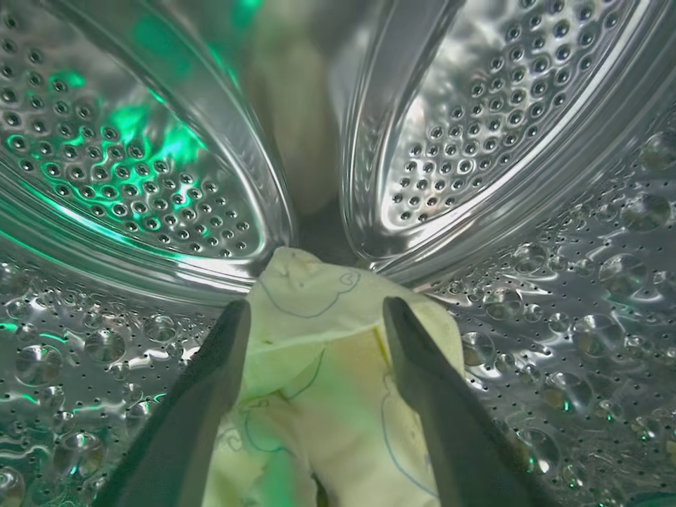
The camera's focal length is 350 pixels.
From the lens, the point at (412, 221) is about 11 in away.
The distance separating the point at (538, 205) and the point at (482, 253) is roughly 2 in.
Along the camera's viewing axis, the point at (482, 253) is 10 in out.
